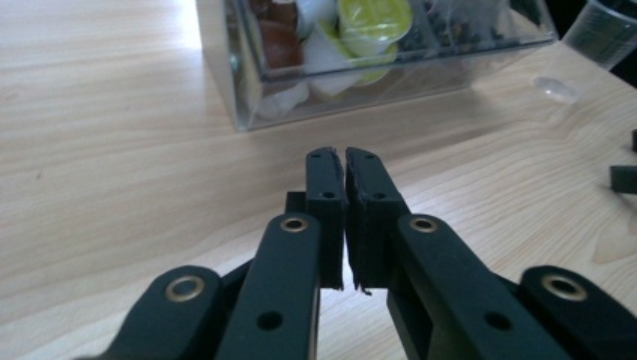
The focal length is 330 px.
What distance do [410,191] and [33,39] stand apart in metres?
0.363

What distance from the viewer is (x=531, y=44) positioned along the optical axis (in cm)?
26.4

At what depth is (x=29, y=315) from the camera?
16.7 centimetres

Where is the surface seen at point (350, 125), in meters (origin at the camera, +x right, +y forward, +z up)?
(0.028, 0.288, 0.049)

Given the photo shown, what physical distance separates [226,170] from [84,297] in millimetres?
112

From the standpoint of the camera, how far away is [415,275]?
6.5cm

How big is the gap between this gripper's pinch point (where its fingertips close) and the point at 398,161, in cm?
16.9

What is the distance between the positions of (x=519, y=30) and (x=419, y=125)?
11.7cm

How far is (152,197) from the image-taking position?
0.218 meters

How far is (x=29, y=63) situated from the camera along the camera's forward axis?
0.277 meters

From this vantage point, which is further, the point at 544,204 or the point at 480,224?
the point at 544,204

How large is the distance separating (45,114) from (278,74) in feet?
0.639

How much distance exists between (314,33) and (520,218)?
20.7cm

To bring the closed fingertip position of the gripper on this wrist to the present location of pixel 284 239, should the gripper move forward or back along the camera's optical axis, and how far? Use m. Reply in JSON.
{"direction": "back", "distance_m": 0.040}

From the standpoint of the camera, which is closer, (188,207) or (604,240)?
(188,207)

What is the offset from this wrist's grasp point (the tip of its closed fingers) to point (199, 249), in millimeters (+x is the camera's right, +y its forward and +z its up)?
(-83, 89, -41)

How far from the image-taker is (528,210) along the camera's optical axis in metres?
0.258

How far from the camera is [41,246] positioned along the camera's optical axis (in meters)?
0.188

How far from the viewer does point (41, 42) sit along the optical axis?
29.6 cm

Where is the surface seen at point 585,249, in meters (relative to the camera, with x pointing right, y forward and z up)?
(0.200, 0.243, -0.052)

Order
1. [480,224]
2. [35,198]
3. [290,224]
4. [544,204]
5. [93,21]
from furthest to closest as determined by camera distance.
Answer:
[93,21], [544,204], [480,224], [35,198], [290,224]

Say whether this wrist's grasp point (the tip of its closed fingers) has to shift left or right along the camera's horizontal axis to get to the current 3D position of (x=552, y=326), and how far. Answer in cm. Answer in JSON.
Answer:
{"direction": "right", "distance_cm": 2.8}

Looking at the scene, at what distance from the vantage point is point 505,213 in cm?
25.3

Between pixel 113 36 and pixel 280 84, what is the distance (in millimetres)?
234

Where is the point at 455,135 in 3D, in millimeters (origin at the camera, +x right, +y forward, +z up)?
(127, 301, 41)

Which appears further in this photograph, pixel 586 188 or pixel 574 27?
pixel 574 27

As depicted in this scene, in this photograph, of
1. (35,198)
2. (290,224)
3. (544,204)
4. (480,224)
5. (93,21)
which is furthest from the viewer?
(93,21)
